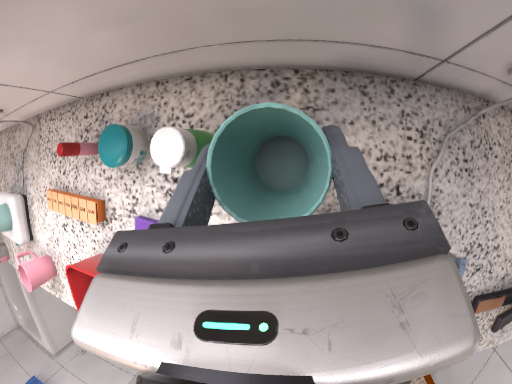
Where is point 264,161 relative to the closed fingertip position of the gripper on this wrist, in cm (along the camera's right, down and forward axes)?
(-0.2, 0.1, 6.4)

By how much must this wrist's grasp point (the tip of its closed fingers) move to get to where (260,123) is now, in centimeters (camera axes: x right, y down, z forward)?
(-0.7, -1.6, 0.0)

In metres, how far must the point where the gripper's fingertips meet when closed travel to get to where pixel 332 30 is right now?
0.143

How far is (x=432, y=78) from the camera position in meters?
0.237

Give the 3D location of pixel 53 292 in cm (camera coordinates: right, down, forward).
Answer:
(-62.8, 31.2, 49.0)

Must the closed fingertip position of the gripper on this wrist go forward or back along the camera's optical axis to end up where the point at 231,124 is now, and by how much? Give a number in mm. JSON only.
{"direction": "back", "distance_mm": 25}

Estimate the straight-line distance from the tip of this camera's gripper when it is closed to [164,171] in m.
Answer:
0.094

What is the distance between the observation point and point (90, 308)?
5.3 centimetres

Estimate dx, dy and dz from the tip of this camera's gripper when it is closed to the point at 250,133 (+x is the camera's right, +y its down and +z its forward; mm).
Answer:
(-14, -12, 12)

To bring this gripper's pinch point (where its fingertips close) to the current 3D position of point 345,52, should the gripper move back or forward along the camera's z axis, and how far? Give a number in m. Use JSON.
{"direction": "forward", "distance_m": 0.075}

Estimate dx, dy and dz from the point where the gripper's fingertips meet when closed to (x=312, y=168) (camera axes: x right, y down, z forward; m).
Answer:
(0.034, 0.011, 0.029)

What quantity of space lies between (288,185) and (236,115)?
10.7 centimetres

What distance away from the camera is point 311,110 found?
29.6cm

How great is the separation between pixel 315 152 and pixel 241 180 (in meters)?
0.056

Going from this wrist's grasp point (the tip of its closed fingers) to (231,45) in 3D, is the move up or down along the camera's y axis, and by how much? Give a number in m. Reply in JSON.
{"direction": "up", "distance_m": 0.135}

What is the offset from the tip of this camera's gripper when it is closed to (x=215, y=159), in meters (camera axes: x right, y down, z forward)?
(-0.033, 0.011, -0.018)

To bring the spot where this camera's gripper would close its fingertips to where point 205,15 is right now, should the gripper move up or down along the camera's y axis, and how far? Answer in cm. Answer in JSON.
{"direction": "up", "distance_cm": 12.5}

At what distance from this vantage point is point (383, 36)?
0.560 feet

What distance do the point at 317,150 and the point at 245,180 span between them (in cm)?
6.1

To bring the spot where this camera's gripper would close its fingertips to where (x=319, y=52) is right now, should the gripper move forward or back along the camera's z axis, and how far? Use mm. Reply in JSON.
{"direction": "forward", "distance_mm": 85}
